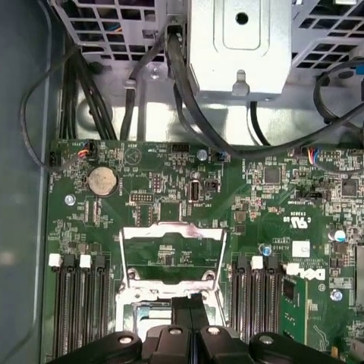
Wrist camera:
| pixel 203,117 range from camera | 6 in. |
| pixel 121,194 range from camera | 9 in. |
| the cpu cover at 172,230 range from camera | 9 in. |
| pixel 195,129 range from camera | 9 in. |
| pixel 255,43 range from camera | 6 in. |
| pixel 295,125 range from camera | 9 in. |
